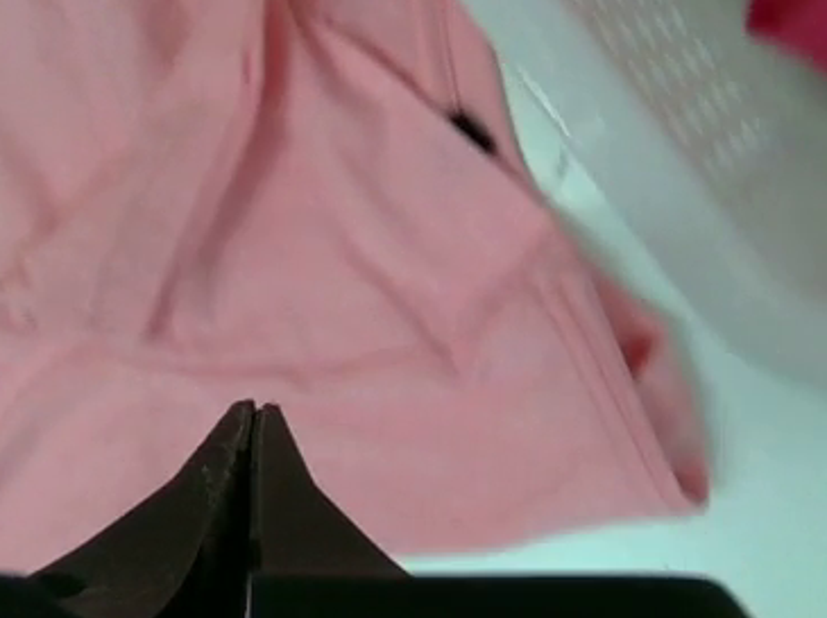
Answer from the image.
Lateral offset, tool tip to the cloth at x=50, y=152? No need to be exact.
left: 8cm
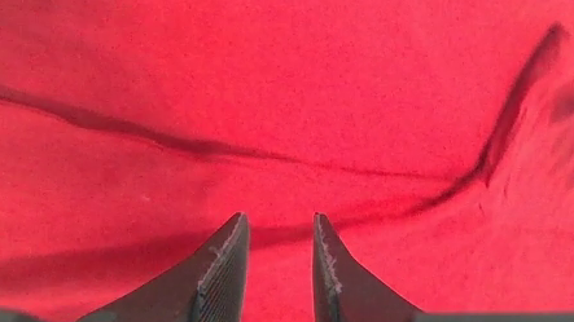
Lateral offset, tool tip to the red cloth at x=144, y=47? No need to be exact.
left: 5cm
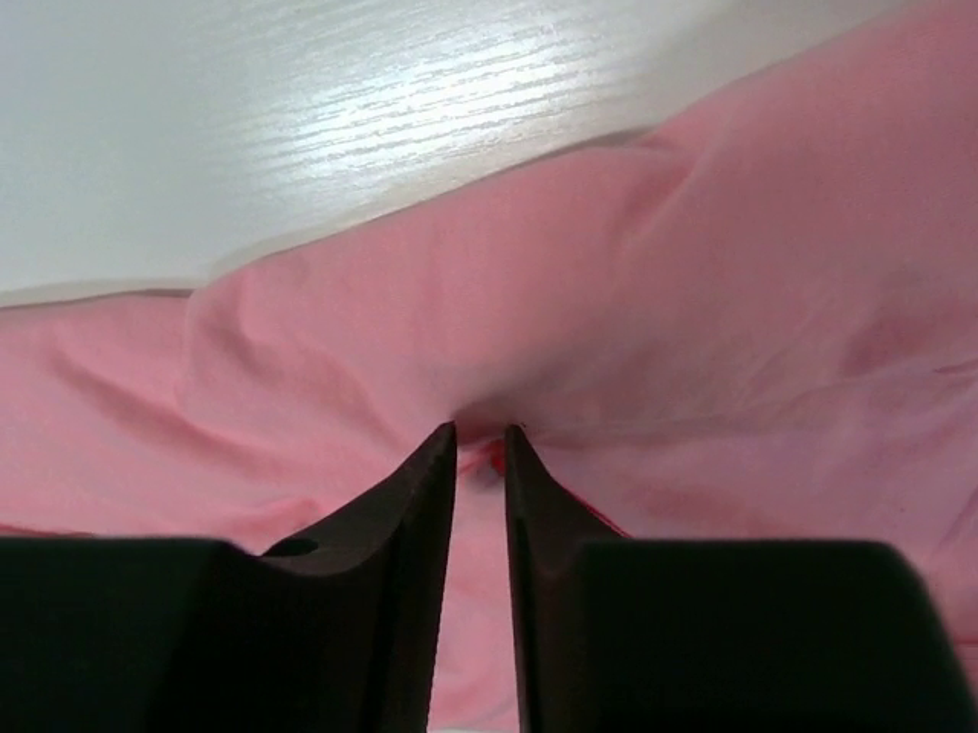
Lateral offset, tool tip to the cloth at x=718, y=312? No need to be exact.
right: 5cm
